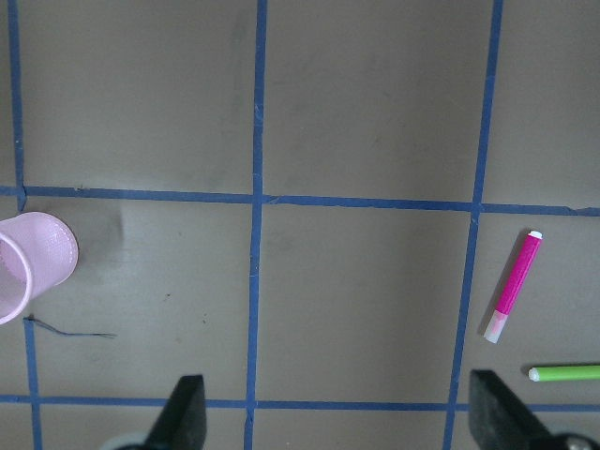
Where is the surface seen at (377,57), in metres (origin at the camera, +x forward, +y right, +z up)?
(0.382, 0.063, 0.145)

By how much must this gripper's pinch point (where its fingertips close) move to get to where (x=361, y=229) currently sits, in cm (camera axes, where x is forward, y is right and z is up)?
(26.0, 4.3, 5.3)

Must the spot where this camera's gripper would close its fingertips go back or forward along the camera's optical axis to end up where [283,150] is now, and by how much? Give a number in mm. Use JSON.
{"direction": "forward", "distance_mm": 239}

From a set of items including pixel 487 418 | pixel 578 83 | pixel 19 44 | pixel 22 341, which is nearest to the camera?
pixel 487 418

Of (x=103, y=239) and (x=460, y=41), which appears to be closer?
(x=460, y=41)

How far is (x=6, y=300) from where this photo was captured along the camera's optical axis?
15.77 inches

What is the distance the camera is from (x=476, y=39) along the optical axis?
38.1 cm

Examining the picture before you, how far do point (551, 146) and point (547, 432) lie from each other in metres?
0.361

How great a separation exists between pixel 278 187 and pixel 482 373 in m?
0.292

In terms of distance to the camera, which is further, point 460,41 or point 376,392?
point 376,392

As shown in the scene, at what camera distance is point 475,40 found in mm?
381

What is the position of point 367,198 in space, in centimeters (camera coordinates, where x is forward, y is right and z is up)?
(41.3, 5.8, 2.3)

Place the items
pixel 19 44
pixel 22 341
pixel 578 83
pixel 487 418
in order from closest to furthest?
pixel 487 418
pixel 19 44
pixel 578 83
pixel 22 341

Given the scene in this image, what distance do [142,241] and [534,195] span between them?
38.0 centimetres

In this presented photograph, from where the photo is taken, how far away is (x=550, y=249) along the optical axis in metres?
0.432

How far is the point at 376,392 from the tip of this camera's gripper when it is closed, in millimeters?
336

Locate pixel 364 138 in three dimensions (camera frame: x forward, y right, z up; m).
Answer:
(0.399, 0.054, 0.077)

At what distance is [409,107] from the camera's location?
393mm

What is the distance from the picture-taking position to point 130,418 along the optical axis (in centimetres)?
46.3

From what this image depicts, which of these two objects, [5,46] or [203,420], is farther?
[5,46]

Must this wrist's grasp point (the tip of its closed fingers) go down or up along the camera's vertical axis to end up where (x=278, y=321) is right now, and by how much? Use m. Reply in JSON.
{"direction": "down", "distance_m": 0.041}

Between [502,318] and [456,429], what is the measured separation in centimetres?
14.1

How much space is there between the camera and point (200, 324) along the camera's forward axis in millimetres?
439

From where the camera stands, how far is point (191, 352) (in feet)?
1.462

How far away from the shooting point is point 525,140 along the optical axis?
404mm

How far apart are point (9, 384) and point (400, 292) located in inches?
16.40

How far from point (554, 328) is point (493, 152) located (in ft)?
0.664
